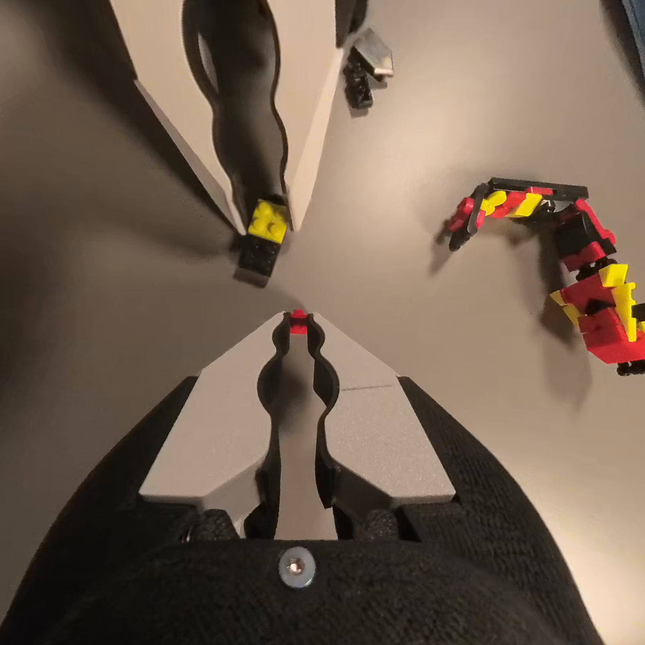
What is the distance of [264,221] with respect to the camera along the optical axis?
150 mm

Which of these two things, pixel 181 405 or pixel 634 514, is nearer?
pixel 181 405

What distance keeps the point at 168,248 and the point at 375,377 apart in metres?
0.117

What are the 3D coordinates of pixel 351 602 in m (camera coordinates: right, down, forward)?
(0.004, 0.041, 0.044)

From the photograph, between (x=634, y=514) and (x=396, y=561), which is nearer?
(x=396, y=561)

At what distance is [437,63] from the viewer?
184mm

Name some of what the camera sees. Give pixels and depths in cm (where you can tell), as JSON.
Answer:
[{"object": "grey wedge", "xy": [366, 70], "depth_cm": 17.4}, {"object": "desk", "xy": [435, 136], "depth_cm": 17.9}, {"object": "tiny red brick", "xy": [297, 322]}]

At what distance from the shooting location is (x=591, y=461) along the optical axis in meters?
0.168

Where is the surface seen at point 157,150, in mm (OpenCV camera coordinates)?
(-81, -82, 156)

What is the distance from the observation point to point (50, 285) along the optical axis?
0.140 m

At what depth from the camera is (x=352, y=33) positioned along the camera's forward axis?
179 mm

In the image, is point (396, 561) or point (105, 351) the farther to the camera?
point (105, 351)

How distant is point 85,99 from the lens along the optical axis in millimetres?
154

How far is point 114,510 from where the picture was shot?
5.6 centimetres

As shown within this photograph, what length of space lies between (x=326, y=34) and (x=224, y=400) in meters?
0.117

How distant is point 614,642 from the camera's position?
0.156 meters

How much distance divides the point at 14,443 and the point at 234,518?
0.435 feet

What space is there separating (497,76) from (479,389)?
0.166 metres
